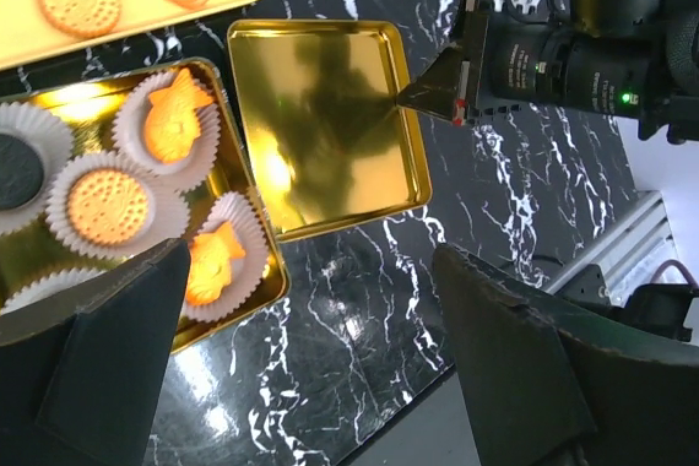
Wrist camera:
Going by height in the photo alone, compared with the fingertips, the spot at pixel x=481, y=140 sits higher.
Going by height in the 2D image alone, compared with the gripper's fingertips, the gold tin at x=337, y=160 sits higher.
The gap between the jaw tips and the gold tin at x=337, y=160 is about 27.1 centimetres.
